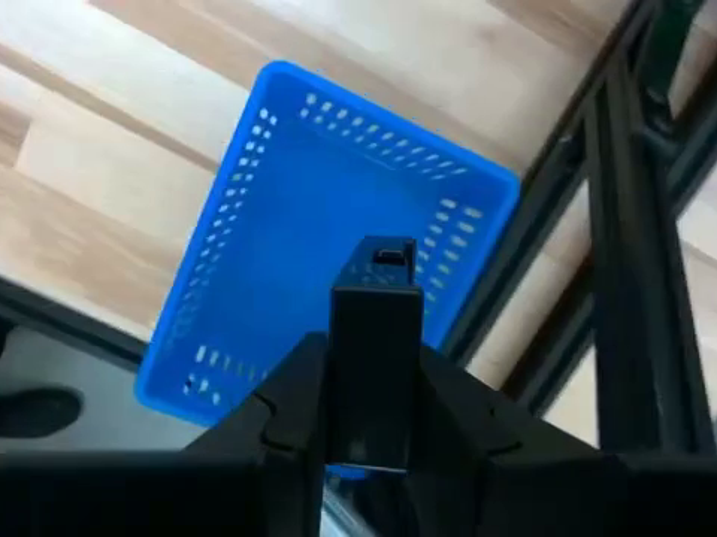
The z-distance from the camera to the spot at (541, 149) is 26.1 centimetres.
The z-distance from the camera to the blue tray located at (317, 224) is 25.1 centimetres.
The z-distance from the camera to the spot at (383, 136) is 20.9 centimetres.
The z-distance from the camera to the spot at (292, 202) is 24.6 centimetres.
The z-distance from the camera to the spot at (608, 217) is 18.8 centimetres.
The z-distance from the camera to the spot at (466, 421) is 6.8 centimetres.
